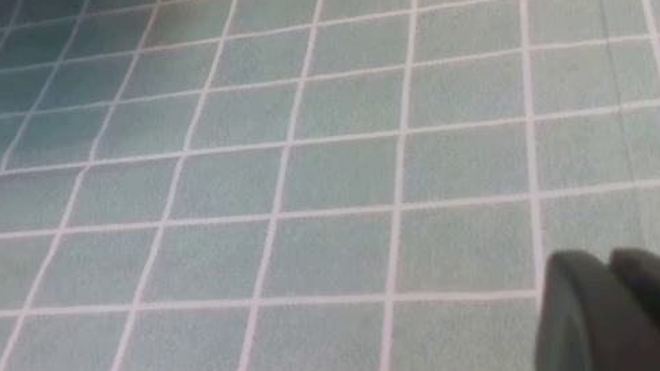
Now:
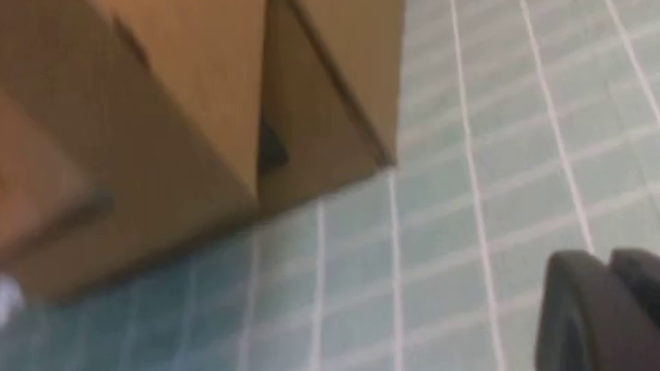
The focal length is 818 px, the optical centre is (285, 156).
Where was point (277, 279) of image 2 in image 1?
[186, 1]
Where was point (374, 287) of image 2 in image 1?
[289, 26]
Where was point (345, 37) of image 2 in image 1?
out of view
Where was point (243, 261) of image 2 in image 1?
out of view
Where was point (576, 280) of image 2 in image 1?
on the gripper
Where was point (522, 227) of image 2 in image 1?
out of view
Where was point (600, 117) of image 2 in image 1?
out of view
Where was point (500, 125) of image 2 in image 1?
out of view
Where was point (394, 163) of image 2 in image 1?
out of view
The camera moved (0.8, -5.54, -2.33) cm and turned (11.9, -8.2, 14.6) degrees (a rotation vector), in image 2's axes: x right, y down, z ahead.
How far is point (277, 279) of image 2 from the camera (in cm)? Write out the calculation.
Match in image 1: (186, 1)
Lens distortion: small
With the camera's turn undone = (186, 1) rotated by (-11.9, 8.2, -14.6) degrees = (290, 186)
Disparity in y = 186 - 279 = -93 px
Pixels from centre = 186 - 156 = 30 px
Depth = (focal length * move down - pixels from centre * move ahead) / disparity = (818 * (-5.54) - 30 * (-2.33)) / (-93) = (-4531.72 - (-69.9)) / (-93) = -4461.82 / (-93) = 48.0 cm
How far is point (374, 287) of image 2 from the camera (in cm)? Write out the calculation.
Match in image 1: (289, 26)
Lens distortion: small
With the camera's turn undone = (289, 26) rotated by (-11.9, 8.2, -14.6) degrees = (394, 183)
Disparity in y = 183 - 287 = -104 px
Pixels from centre = 183 - 156 = 27 px
Depth = (focal length * move down - pixels from centre * move ahead) / disparity = (818 * (-5.54) - 27 * (-2.33)) / (-104) = (-4531.72 - (-62.91)) / (-104) = -4468.81 / (-104) = 43.0 cm
